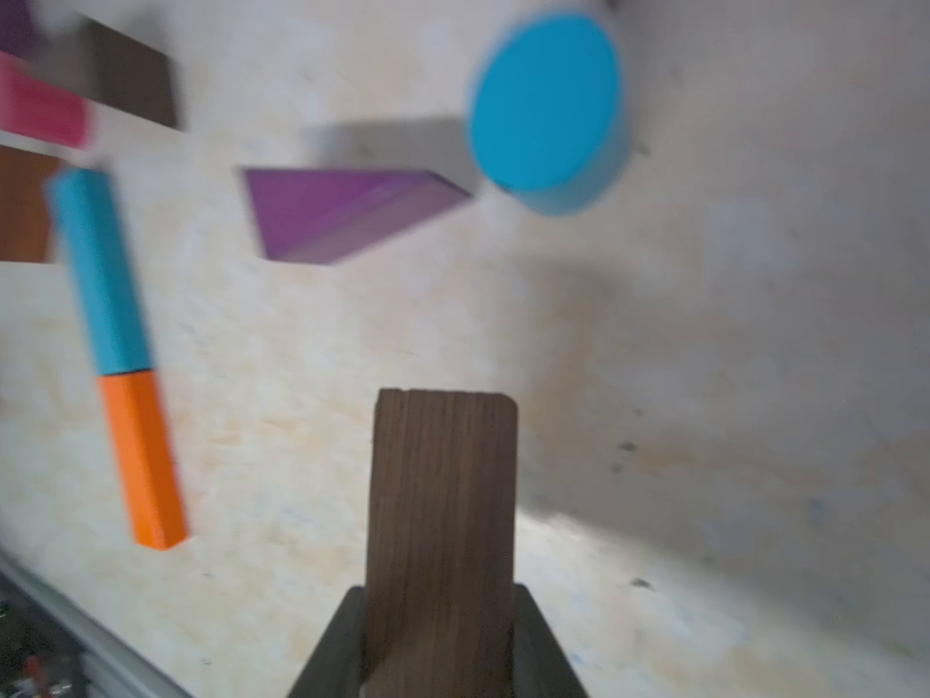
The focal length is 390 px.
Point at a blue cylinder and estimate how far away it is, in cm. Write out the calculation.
Position in the image: (550, 129)
Opposite edges: (470, 129), (622, 104)
Apparent size = √((622 - 470)² + (129 - 104)²) = 154 px
Physical size ≈ 2.7 cm
Depth = focal length · physical size / apparent size = 390 · 2.7 / 154 = 6.8 cm
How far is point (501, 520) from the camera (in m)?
0.070
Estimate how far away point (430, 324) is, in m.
0.122
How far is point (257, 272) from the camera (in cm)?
15.3
